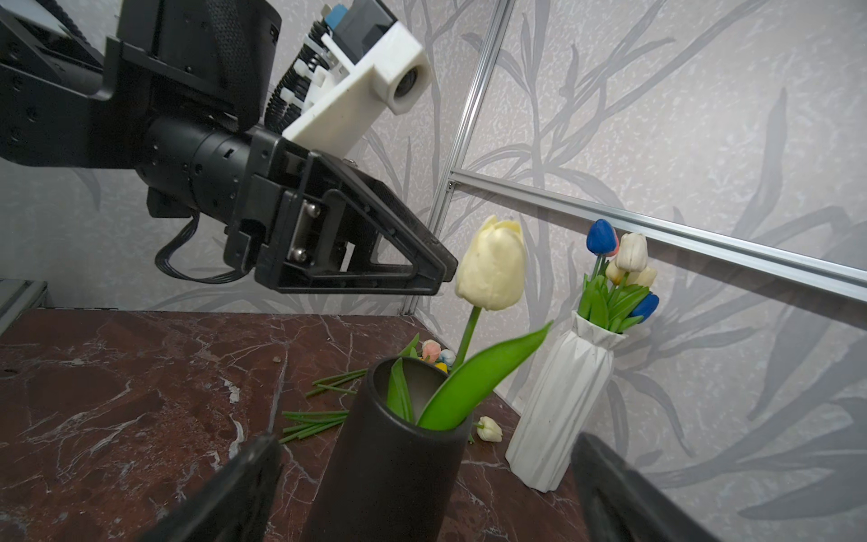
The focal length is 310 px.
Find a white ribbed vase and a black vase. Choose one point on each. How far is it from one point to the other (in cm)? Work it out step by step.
White ribbed vase: pixel (579, 364), depth ≈ 40.1 cm
Black vase: pixel (384, 493), depth ≈ 16.6 cm
Difference across the image ≈ 22.8 cm
Depth difference = 40.1 − 16.6 = 23.5 cm
Distance = √(difference across the image² + depth difference²) = √(22.8² + 23.5²) = 32.7 cm
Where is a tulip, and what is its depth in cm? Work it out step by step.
Location: (630, 258)
Opposite edges: (630, 233), (630, 272)
Span in pixels = 272 − 233 = 39 px
Actual span ≈ 4.4 cm
Depth = focal length × actual span / span in pixels = 310 × 4.4 / 39 = 35.0 cm
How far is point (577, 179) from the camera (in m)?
0.603
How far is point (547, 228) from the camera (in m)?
0.643
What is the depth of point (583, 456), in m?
0.088
